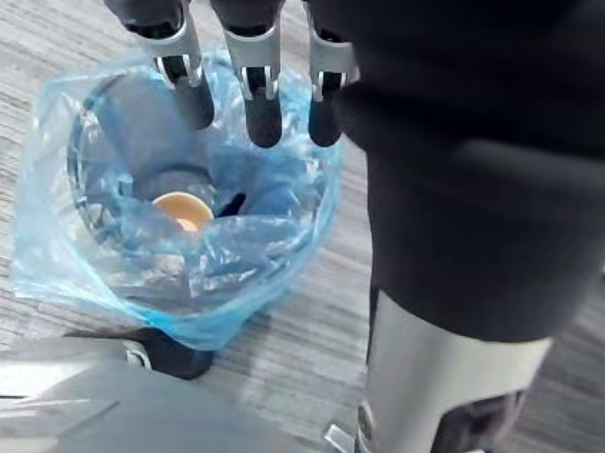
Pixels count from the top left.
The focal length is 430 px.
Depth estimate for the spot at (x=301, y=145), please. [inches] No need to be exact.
It's roughly 15 in from the lens.

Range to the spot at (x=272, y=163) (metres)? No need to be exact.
Roughly 0.40 m.

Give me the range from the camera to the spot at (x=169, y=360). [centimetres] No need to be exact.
It's about 55 cm away.

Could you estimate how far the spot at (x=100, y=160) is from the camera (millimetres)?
Estimated at 382 mm.

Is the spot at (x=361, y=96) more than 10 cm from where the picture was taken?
No

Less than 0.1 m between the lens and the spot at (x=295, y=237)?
No

